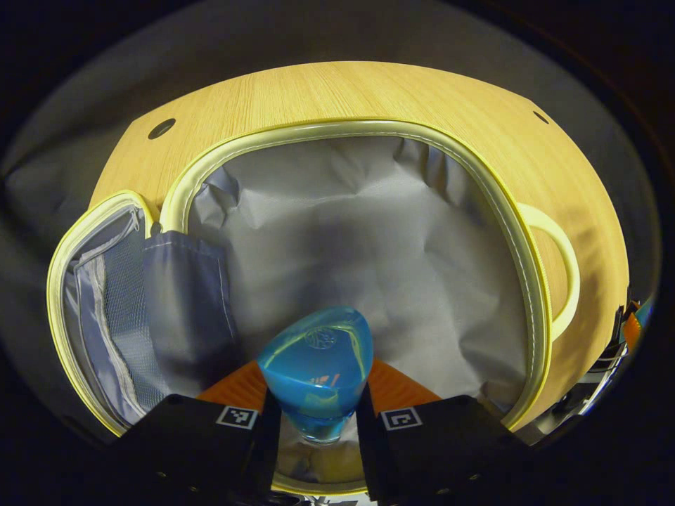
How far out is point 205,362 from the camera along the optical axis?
0.097 m

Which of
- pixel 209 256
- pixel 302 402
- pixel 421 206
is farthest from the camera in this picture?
pixel 421 206

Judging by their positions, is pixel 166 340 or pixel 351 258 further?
pixel 351 258

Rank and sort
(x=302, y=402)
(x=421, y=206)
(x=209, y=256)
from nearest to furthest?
(x=302, y=402), (x=209, y=256), (x=421, y=206)

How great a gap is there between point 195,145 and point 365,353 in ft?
1.083

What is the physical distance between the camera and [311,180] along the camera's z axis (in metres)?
0.183

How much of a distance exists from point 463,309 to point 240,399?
0.182m

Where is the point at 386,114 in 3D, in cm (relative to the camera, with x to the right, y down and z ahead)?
(7.0, -20.9, 24.4)

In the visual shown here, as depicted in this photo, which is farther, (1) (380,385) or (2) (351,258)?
(2) (351,258)

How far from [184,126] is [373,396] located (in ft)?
1.403

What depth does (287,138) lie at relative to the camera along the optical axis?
14.7cm

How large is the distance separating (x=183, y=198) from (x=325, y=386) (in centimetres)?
15.5

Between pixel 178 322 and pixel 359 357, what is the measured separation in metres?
0.099

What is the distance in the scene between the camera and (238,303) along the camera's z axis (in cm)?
16.5

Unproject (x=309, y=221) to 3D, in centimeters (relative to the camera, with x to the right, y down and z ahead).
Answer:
(-2.3, -3.1, 18.8)

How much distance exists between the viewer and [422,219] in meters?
0.193

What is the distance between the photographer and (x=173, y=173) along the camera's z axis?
0.218m

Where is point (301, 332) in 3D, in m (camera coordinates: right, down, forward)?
(-0.016, 0.043, 0.100)

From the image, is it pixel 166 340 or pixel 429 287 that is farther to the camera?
pixel 429 287

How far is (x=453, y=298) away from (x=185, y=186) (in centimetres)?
23.6

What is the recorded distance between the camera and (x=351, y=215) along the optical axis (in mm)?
191

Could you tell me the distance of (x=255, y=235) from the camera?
0.181m

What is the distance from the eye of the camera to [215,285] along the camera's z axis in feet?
0.455
